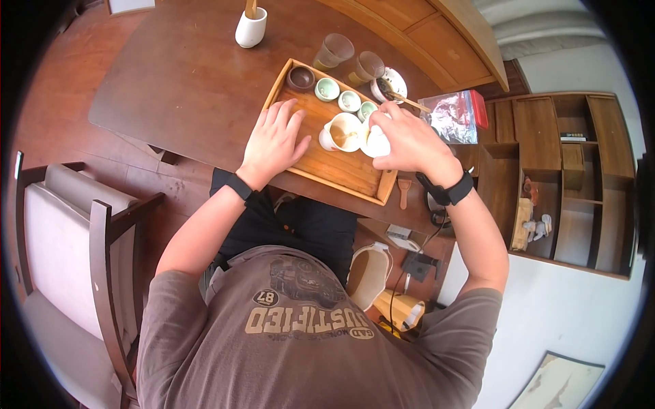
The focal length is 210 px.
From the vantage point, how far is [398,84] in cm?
51.3

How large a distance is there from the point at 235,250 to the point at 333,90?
459 mm

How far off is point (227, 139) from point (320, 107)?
0.23 m

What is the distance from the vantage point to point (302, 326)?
0.25m

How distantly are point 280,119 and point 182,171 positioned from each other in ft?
2.72

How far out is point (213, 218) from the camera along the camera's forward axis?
30.3 cm

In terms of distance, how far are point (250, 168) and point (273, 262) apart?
0.605 feet

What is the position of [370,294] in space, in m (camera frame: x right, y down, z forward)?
(0.232, 0.512, 1.128)

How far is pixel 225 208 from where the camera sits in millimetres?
313

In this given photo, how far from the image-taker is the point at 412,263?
5.200 ft

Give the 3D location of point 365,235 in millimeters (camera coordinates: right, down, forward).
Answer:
(243, 204, 1422)

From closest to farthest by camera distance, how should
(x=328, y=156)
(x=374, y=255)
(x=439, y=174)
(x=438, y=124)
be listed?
1. (x=439, y=174)
2. (x=328, y=156)
3. (x=438, y=124)
4. (x=374, y=255)

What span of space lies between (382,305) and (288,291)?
128.4 centimetres

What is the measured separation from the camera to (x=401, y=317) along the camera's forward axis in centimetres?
122.7

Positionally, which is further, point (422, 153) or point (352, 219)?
point (352, 219)

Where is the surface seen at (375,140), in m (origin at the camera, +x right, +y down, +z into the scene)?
(0.084, -0.122, 0.369)

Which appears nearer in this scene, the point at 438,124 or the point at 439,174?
the point at 439,174

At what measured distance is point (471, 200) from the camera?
0.25 metres

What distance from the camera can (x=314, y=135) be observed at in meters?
0.46

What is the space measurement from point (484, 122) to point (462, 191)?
18.61 inches

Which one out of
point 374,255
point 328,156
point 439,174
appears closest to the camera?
point 439,174

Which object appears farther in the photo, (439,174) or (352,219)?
(352,219)

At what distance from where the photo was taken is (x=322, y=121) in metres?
0.46
